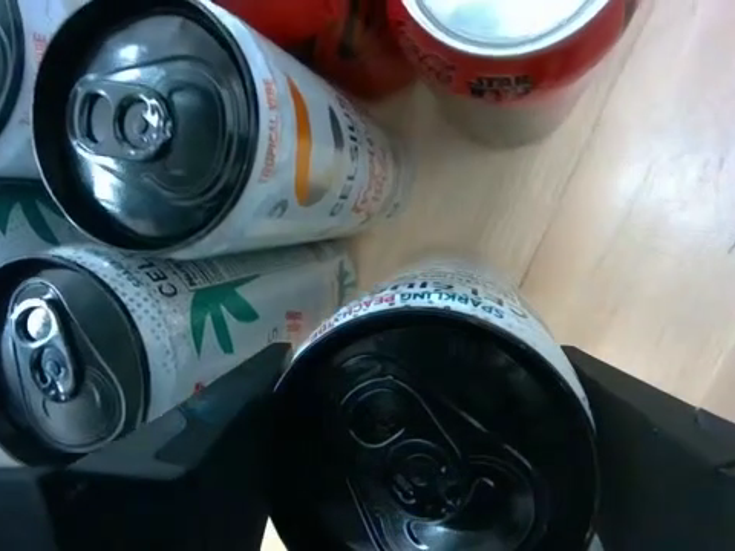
Q1. Check whether the distance from the camera to the red soda can located at column 516, row 54 exceeds 60 millimetres. (Y/N)
A1. Y

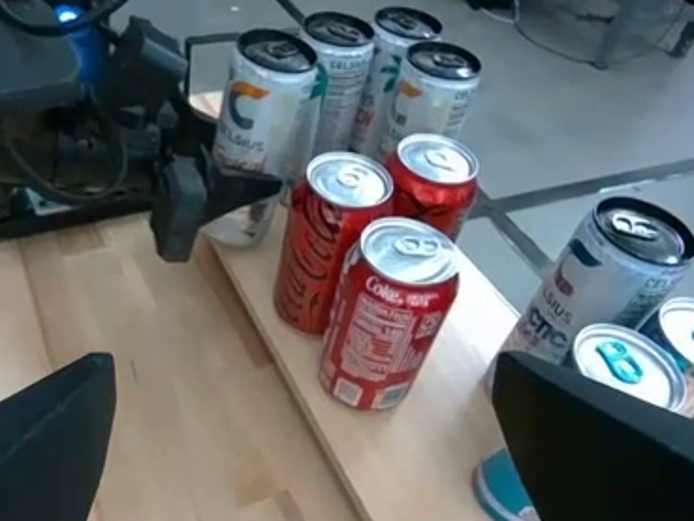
Q2. Check whether the distance from the camera to the shelf located at column 493, row 322 exceeds 300 millimetres. (Y/N)
A2. Y

